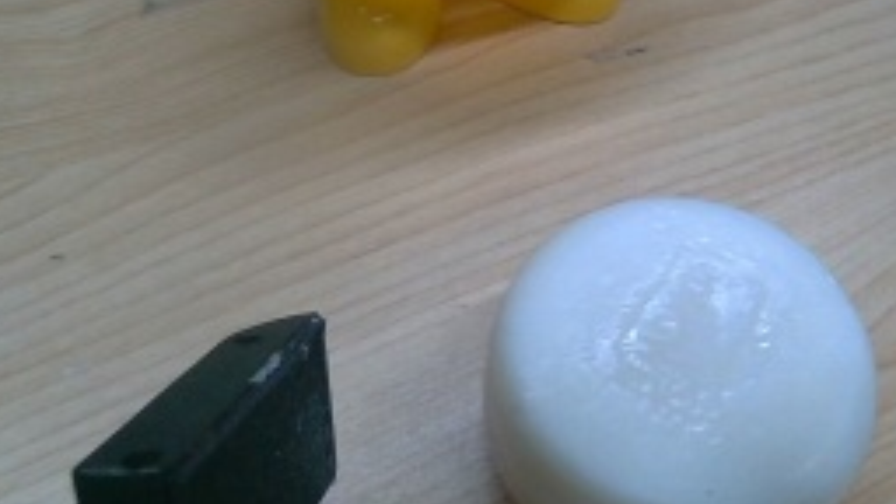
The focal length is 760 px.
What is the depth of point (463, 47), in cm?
21.2
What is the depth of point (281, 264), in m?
0.168
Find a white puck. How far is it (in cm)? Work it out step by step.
Position in the image: (684, 386)
Edge pixels: (484, 390), (876, 390)
Size in pixels = 876 - 484 = 392 px
Real size ≈ 6.3 cm
Depth = focal length × real size / size in pixels = 760 × 6.3 / 392 = 12.2 cm
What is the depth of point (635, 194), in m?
0.187
